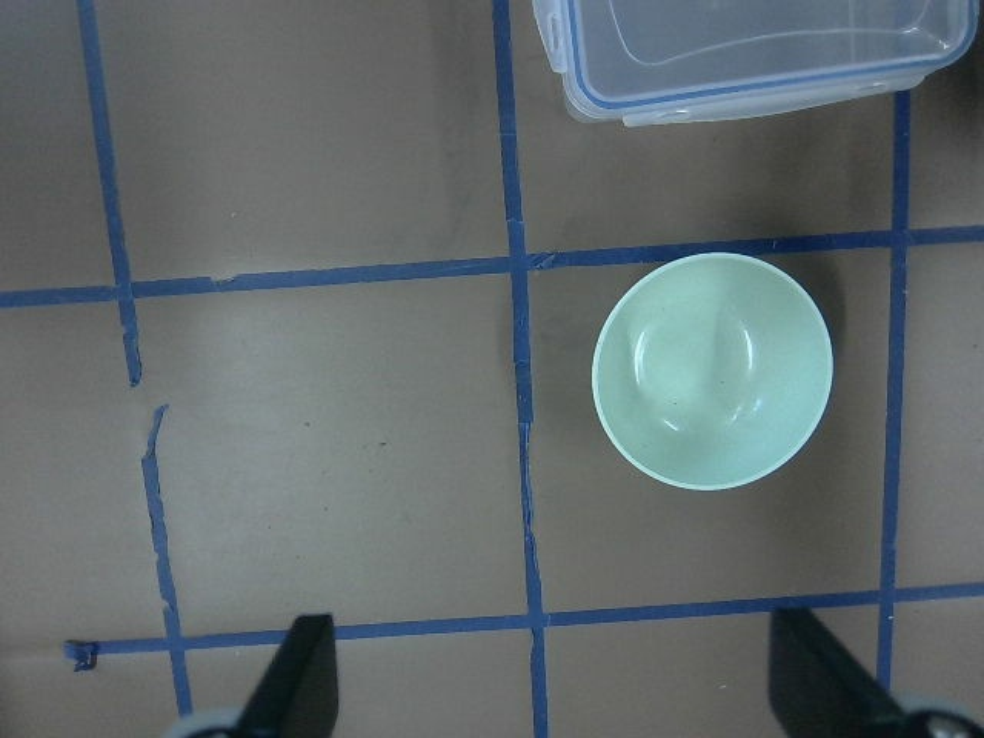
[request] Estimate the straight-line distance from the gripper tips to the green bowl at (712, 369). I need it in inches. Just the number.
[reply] 12.6
